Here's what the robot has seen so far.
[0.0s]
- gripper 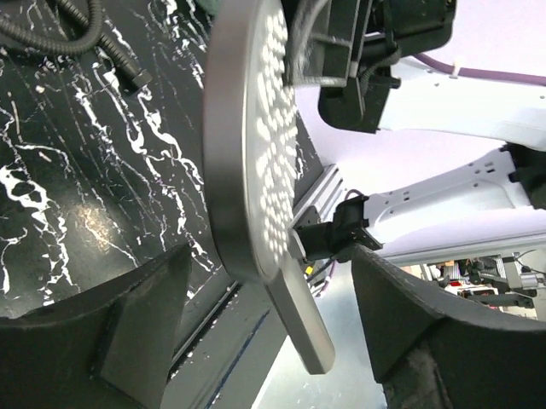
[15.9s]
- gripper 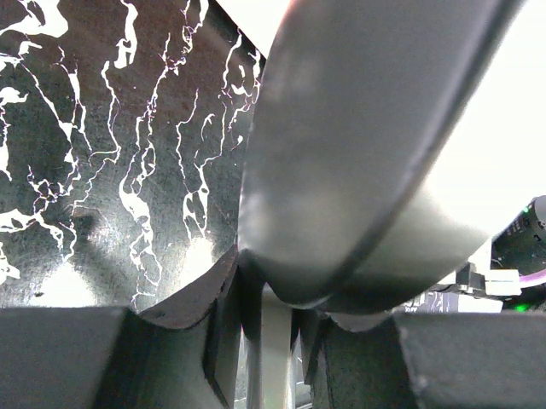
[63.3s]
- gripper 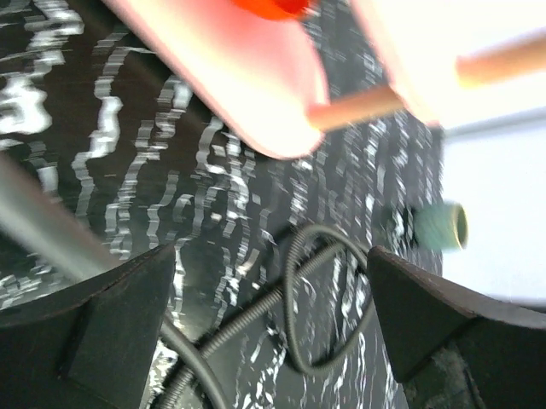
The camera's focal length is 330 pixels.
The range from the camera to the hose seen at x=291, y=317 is 37 cm.
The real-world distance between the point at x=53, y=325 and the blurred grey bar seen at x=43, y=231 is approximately 19 cm.
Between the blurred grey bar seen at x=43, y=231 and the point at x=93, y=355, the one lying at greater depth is the blurred grey bar seen at x=43, y=231.
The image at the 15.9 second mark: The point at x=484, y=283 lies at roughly 22 cm from the camera.
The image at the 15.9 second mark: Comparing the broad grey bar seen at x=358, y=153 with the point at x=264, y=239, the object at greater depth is the point at x=264, y=239.
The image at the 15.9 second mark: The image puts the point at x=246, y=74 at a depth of 33 cm.
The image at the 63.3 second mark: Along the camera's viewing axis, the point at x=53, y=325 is 7 cm out.
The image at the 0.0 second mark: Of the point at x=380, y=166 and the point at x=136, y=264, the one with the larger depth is the point at x=380, y=166.
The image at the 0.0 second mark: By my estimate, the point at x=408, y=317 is 9 cm from the camera.
